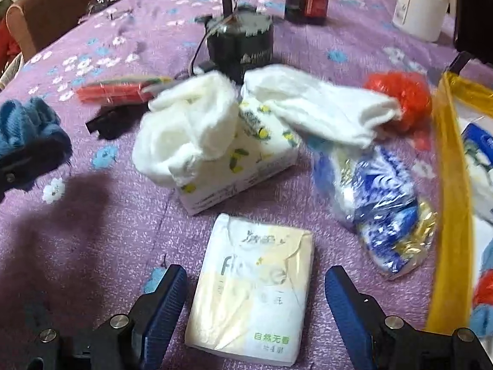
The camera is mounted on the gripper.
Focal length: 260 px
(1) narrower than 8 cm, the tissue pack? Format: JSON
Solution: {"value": true}
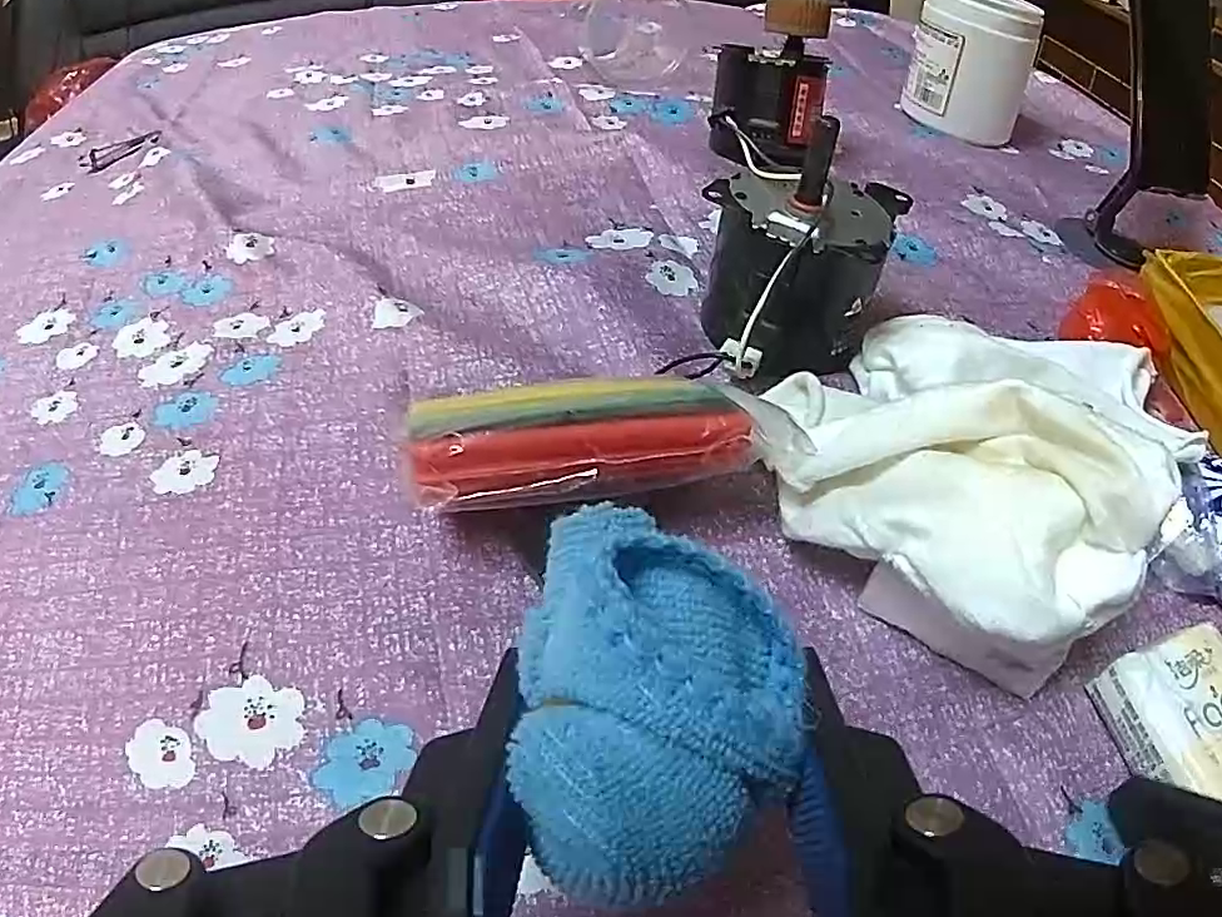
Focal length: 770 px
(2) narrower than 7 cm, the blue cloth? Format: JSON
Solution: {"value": true}
